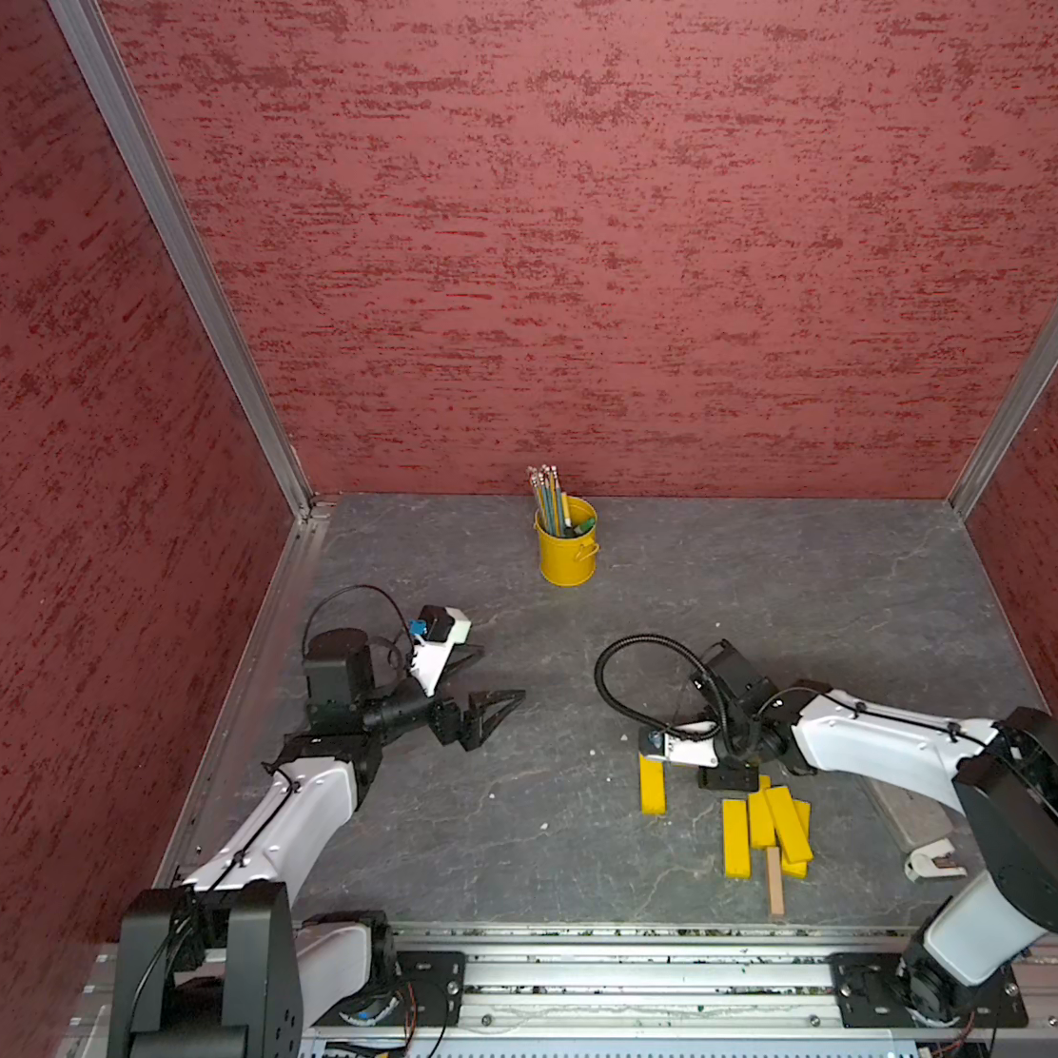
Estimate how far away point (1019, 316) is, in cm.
99.9
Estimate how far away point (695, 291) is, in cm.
95.8
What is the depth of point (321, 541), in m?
1.195
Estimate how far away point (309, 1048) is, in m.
0.724
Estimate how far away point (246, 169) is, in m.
0.842
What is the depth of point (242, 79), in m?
0.769
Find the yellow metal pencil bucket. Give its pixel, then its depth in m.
(566, 558), 1.061 m
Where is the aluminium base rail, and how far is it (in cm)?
(576, 980), 77.4 cm
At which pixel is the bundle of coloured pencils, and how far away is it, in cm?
(551, 503), 104.0 cm
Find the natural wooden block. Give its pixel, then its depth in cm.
(774, 865), 82.6 cm
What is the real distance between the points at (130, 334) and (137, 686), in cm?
42.3
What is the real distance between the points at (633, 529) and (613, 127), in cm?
60.5
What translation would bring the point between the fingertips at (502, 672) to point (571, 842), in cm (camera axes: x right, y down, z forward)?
8.1, 21.7, 3.1
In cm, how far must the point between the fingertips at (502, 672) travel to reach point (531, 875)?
25.0
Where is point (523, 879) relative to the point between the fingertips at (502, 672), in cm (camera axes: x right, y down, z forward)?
2.5, 25.1, 0.4
